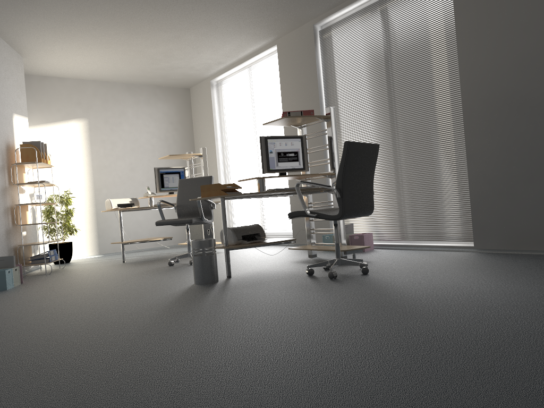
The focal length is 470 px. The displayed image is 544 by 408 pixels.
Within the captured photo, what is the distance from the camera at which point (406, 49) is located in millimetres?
5108

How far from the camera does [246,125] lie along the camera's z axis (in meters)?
7.93

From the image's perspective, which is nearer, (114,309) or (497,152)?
(114,309)

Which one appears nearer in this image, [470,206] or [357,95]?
[470,206]

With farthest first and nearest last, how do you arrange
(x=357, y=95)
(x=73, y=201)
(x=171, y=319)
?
(x=73, y=201) → (x=357, y=95) → (x=171, y=319)

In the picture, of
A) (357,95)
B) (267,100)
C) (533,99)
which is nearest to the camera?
(533,99)

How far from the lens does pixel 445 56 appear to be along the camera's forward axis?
4.74 meters

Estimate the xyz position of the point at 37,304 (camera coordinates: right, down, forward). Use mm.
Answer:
(-1802, 774, 3620)

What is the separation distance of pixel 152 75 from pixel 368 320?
6830mm

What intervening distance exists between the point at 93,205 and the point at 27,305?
4.51m

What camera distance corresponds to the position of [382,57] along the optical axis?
212 inches

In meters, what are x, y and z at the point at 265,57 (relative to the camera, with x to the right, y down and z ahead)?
(-0.09, -2.27, 7.29)

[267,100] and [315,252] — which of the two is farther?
[267,100]

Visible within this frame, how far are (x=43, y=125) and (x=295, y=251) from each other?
15.2 feet

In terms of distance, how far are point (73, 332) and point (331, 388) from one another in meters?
1.67

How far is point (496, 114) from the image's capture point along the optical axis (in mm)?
4292

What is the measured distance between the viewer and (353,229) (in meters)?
5.65

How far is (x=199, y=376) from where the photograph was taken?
1746mm

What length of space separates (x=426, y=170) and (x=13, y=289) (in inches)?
172

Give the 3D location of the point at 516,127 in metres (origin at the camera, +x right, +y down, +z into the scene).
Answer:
(2.15, -0.68, 4.16)

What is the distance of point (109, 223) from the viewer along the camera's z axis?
8049mm

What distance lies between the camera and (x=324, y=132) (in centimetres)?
620

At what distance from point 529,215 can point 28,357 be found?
3.94 metres
